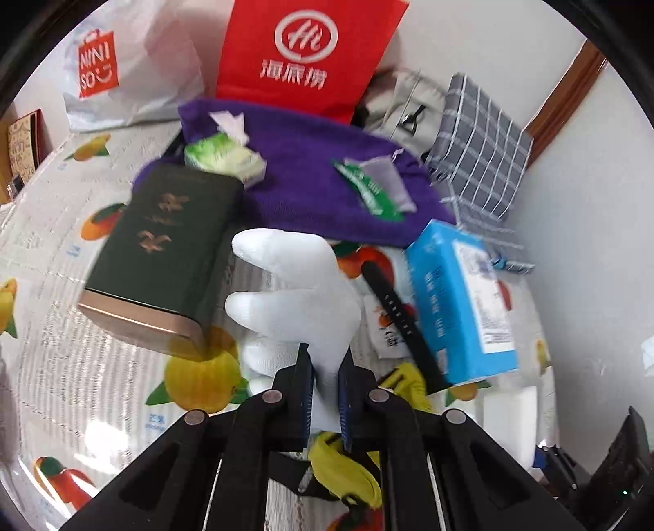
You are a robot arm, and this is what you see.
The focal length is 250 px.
- the spot at 446,322 z-depth: 20.1 centimetres
- less depth (the spot at 193,283 vs the spot at 326,86): The spot at 193,283
- measured depth of the spot at 355,266: 24.4 centimetres
- farther of the spot at 221,235 and the spot at 440,331: The spot at 440,331
- estimated depth of the spot at 402,286: 25.3 centimetres
- distance from the spot at 355,266 to the spot at 193,283: 16.1 centimetres
